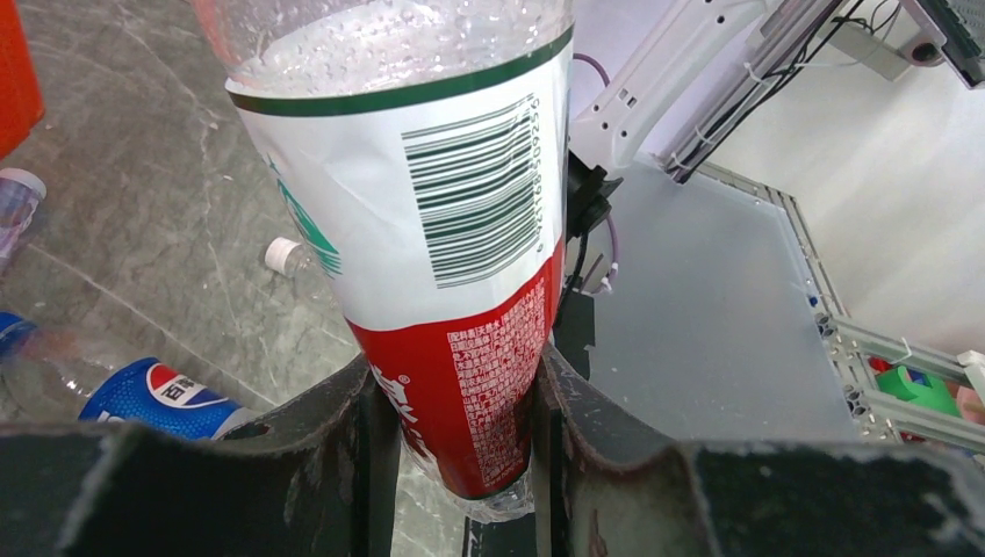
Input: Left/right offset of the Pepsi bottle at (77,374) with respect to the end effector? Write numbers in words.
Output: Twenty-nine centimetres to the left.
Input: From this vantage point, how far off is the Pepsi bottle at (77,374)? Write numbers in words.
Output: Thirty-five centimetres.
